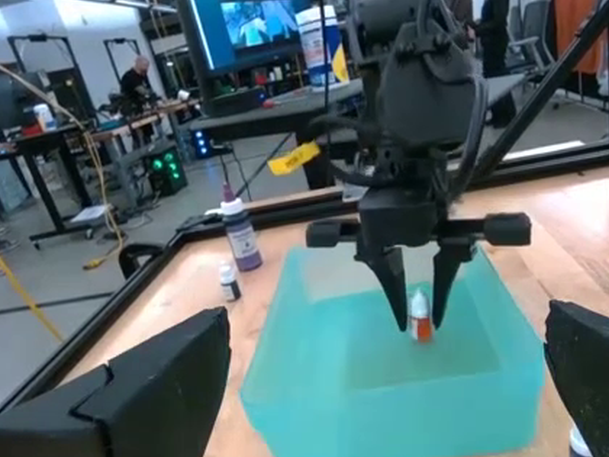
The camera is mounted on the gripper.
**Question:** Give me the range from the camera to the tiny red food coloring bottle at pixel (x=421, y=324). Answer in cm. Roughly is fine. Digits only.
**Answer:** 40

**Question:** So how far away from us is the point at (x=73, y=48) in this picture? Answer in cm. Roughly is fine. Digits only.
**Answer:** 453

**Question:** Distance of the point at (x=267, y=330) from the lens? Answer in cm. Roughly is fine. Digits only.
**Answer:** 36

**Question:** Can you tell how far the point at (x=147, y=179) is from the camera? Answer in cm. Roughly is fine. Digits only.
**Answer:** 398

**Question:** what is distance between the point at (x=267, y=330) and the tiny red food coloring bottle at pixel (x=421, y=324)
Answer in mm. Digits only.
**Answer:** 136

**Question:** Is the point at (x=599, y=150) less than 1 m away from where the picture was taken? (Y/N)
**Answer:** Y

